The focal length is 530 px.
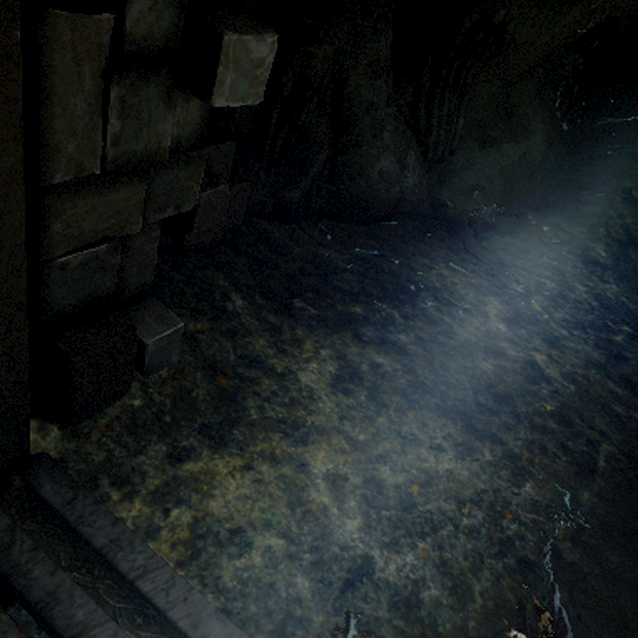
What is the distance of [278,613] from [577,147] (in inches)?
410

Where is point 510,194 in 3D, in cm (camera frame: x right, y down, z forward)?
(312, -201, 891)

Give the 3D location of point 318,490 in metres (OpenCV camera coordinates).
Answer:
(-0.01, 1.00, 3.06)

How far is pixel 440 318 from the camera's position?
17.0ft

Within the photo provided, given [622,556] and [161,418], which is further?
[622,556]

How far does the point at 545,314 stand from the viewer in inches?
239

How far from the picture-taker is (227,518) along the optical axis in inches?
109

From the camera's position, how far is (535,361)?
502 centimetres

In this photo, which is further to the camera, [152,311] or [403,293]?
[403,293]

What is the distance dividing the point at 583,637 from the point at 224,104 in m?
3.28

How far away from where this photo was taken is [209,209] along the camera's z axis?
3.79 metres

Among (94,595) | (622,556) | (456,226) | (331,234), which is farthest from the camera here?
(456,226)

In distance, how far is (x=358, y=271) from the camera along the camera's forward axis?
5.48 meters

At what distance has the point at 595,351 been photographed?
565cm

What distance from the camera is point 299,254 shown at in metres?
5.35

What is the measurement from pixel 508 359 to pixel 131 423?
341cm

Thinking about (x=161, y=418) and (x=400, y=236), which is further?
(x=400, y=236)

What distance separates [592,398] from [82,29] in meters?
4.67

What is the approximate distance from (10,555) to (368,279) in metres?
3.91

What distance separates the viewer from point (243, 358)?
3718mm

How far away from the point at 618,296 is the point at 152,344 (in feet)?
21.6

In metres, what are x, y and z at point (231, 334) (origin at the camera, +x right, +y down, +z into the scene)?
(-0.63, 0.12, 3.81)

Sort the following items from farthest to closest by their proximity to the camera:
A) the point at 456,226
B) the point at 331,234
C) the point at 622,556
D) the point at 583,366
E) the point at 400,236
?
the point at 456,226 → the point at 400,236 → the point at 331,234 → the point at 583,366 → the point at 622,556
